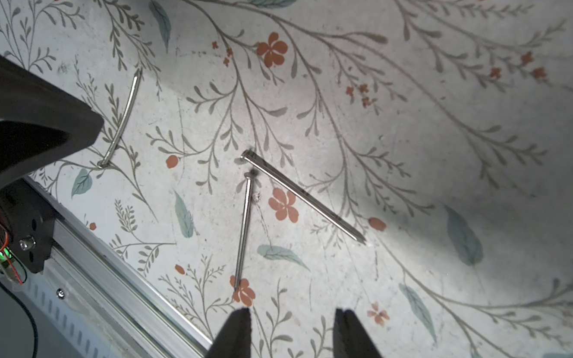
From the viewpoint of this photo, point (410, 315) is 14.3 cm away.
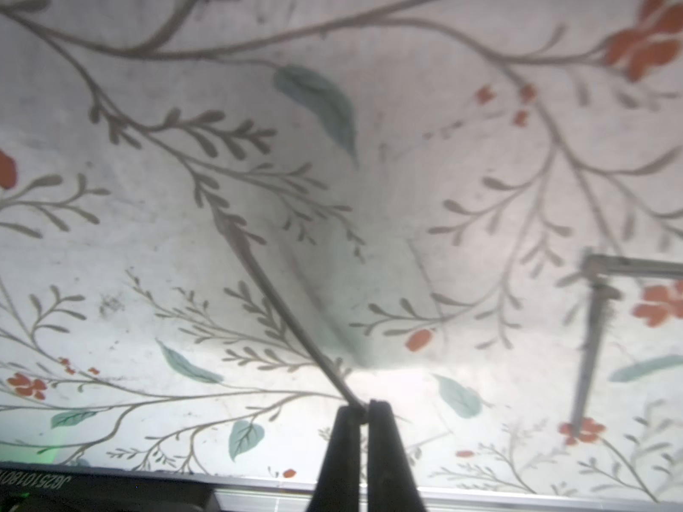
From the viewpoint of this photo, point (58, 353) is 12.0 cm away.
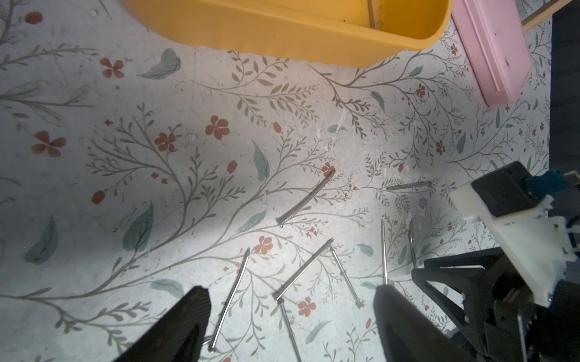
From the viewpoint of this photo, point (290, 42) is 14.1 cm away.
